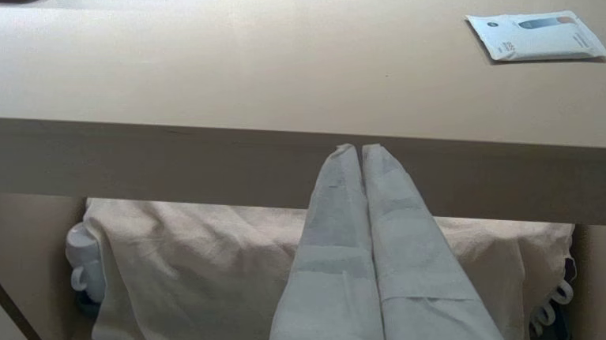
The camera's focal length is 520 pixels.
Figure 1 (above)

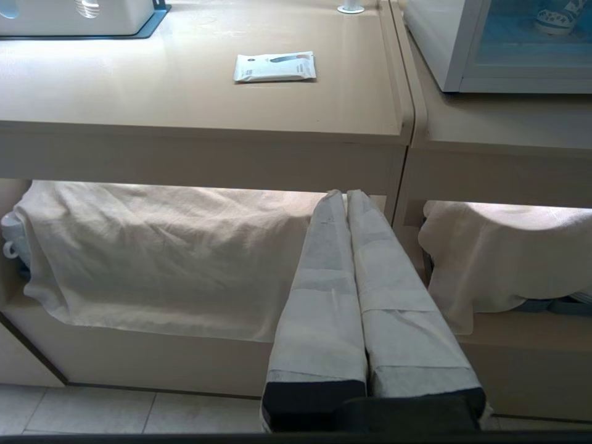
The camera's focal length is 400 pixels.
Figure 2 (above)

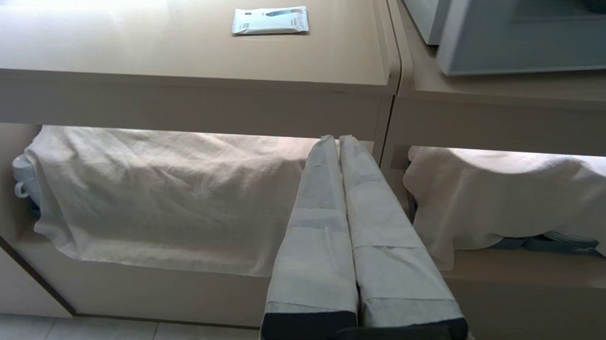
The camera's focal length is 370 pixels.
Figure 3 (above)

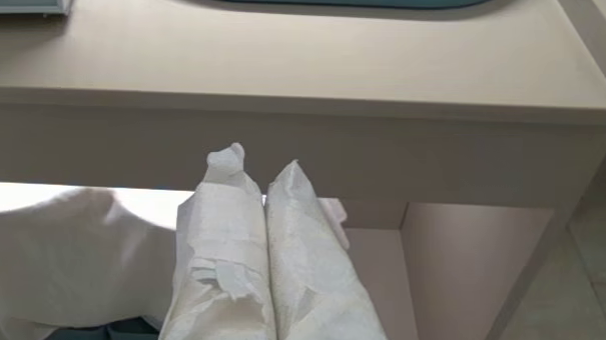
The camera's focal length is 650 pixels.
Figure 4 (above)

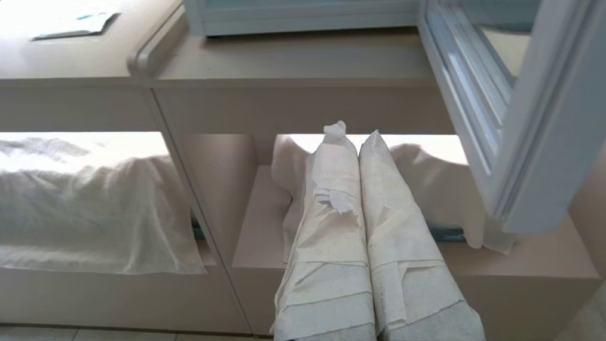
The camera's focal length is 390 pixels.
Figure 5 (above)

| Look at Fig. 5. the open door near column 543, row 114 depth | 22.6 cm. |
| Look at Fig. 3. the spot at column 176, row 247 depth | 88.0 cm. |
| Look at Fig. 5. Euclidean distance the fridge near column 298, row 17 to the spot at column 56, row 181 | 70.1 cm. |
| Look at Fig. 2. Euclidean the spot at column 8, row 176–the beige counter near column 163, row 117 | 26.6 cm. |
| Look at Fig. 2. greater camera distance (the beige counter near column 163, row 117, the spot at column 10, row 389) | The spot at column 10, row 389. |
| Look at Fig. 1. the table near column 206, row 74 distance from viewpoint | 50.3 cm. |
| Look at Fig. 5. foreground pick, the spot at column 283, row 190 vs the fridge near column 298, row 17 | The fridge near column 298, row 17. |
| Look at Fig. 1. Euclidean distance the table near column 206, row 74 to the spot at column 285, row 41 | 9.9 cm. |
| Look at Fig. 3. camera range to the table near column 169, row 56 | 54.1 cm. |
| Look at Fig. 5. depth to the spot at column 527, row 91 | 23.3 cm. |
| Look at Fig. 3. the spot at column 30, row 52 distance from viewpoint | 54.7 cm. |
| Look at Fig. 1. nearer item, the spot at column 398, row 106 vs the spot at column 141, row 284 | The spot at column 398, row 106. |
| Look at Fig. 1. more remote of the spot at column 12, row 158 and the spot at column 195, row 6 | The spot at column 195, row 6. |
